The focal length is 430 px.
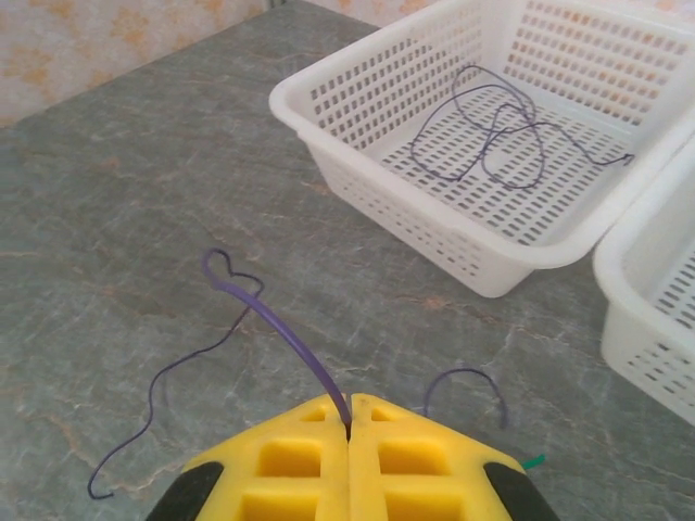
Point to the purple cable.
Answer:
(277,320)

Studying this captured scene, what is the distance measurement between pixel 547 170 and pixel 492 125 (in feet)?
0.280

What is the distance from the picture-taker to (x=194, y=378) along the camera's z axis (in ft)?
0.996

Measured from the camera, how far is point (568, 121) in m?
0.464

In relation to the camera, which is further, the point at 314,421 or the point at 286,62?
the point at 286,62

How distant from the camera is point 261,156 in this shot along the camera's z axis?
457 millimetres

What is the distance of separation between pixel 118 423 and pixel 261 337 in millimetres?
110

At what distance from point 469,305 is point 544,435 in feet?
0.339

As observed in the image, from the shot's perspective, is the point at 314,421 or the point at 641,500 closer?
the point at 314,421

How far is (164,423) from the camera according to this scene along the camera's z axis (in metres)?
0.284

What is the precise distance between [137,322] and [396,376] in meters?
0.207

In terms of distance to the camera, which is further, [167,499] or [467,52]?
[467,52]

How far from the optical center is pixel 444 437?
0.233 ft

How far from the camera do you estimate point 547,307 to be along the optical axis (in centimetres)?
32.7

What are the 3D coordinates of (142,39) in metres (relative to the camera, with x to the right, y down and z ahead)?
(-0.310, -0.323, 0.624)

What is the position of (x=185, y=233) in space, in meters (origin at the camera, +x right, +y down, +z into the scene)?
(-0.154, -0.021, 0.392)

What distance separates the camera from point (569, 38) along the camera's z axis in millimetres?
449

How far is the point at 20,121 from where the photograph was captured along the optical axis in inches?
20.58
